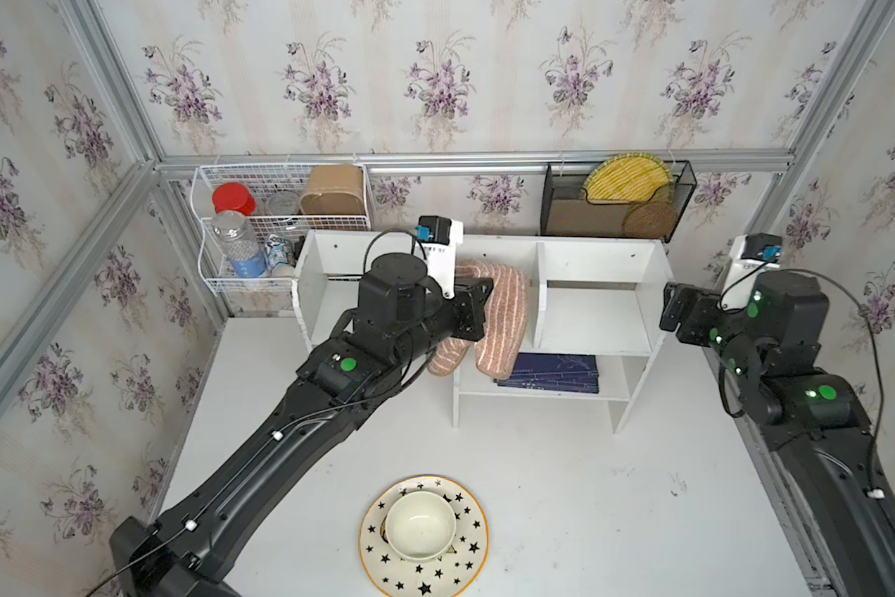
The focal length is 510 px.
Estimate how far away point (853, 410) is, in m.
0.475
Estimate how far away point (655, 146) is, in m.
0.977
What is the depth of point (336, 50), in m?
0.845
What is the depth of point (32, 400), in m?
0.709
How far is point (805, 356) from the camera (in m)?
0.509
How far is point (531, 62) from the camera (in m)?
0.872
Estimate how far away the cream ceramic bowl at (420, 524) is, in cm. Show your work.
Endpoints: (385, 524), (456, 524)
True size ≈ 11.9 cm
Size in pixels = 456 - 385 = 71 px
Depth = focal length · true size / size in pixels = 510 · 11.9 / 71 = 85.5 cm
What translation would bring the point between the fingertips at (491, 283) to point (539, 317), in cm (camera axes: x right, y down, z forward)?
8.0, 3.7, 9.6
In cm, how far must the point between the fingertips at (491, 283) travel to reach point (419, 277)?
20.2
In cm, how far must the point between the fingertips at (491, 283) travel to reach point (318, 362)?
27.5
